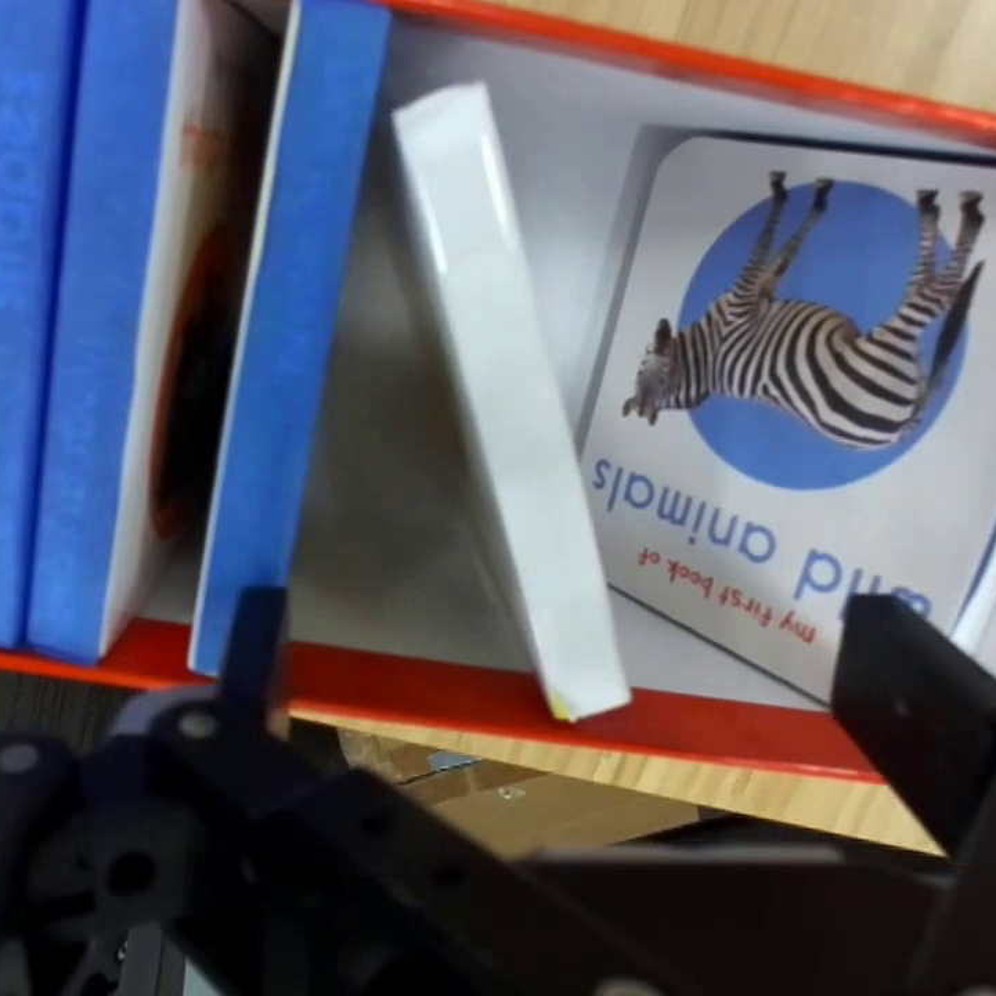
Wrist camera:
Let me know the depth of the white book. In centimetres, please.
Around 15.0 cm.
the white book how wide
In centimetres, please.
Around 1.5 cm.
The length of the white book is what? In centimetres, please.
Around 9.9 cm.
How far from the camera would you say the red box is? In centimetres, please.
Around 18.0 cm.
